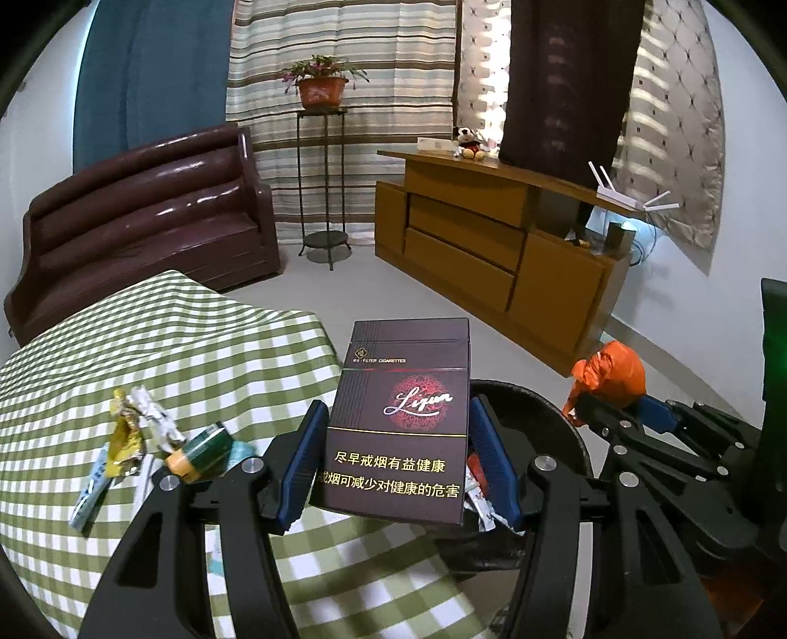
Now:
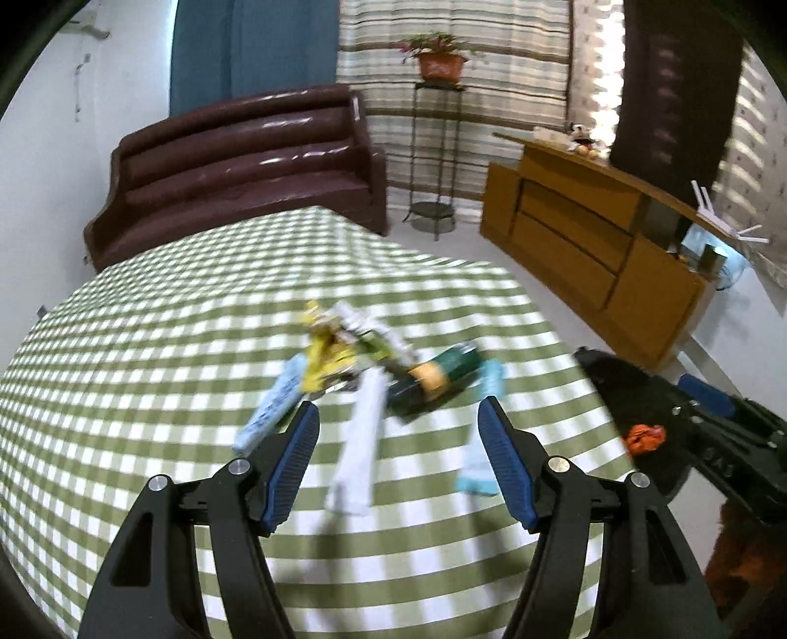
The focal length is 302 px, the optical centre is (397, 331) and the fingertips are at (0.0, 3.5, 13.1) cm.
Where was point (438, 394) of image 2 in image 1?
[189, 480]
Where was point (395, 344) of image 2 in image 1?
[161, 431]
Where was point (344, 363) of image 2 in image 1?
[133, 449]
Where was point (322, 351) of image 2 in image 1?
[121, 438]
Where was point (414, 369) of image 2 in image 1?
[168, 457]
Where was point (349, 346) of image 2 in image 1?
[138, 432]
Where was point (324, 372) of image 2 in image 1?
[120, 458]
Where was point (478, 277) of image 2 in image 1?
[274, 334]
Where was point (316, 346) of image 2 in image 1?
[116, 434]
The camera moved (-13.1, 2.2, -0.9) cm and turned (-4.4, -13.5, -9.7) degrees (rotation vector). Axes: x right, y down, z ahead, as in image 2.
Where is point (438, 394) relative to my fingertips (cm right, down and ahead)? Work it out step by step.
Same point in image 1: (189, 480)
Lens distortion: too large to triangulate
Depth ≈ 18.2 cm
Right of the camera = (x - centre x) * depth / focal length = (438 - 397) * 18.2 / 302 = 2.5 cm
Down from the camera = (y - centre y) * depth / focal length = (394 - 331) * 18.2 / 302 = 3.8 cm
From the fingertips = (right, down, depth) - fingertips = (2.5, 3.8, 18.2) - (0.0, 3.5, 13.1) = (2.5, 0.3, 5.1) cm
Is that point where the fingertips would close? no
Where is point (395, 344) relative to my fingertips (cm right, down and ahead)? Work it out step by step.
Same point in image 1: (161, 431)
Lens distortion: too large to triangulate
Depth ≈ 20.1 cm
Right of the camera = (x - centre x) * depth / focal length = (395 - 397) * 20.1 / 302 = -0.1 cm
Down from the camera = (y - centre y) * depth / focal length = (344 - 331) * 20.1 / 302 = 0.9 cm
From the fingertips = (right, down, depth) - fingertips = (-0.1, 0.9, 20.1) - (0.0, 3.5, 13.1) = (-0.1, -2.6, 7.0) cm
Is that point where the fingertips would close? no
